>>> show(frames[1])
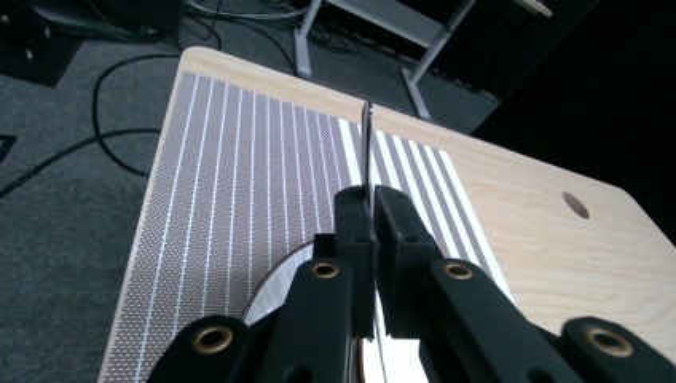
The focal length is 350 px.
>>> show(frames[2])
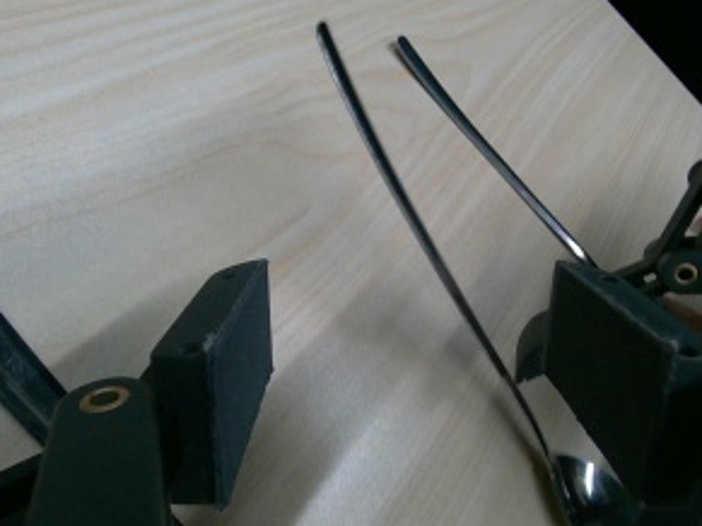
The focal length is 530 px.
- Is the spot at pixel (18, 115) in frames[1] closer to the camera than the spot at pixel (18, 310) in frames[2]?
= No.
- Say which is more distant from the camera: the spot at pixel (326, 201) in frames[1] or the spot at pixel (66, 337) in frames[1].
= spot at pixel (66, 337) in frames[1]
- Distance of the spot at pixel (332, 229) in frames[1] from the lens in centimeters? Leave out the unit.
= 26.6
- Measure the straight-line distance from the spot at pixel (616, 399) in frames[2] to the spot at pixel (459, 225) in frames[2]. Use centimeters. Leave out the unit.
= 11.4
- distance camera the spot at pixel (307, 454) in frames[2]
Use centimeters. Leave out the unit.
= 12.5
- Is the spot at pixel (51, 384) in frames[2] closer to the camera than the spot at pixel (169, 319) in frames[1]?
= Yes.
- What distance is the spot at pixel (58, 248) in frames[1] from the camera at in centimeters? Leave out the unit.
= 74.4
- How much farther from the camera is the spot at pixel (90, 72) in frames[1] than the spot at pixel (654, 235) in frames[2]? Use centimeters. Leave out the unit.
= 81.4
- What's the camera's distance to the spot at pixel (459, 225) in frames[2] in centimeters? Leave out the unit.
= 18.7
